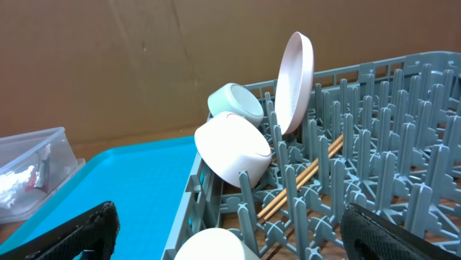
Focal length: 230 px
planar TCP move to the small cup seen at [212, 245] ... 0.011 metres left and 0.075 metres down
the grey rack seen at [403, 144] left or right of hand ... right
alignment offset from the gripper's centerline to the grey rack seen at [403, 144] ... 0.222 metres right and 0.069 metres down
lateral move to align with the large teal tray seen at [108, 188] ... 0.242 metres left
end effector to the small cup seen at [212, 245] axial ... 0.046 metres
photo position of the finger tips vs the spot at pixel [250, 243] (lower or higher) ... higher
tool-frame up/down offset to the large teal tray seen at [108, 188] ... 0.229 metres down
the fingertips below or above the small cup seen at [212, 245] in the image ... above
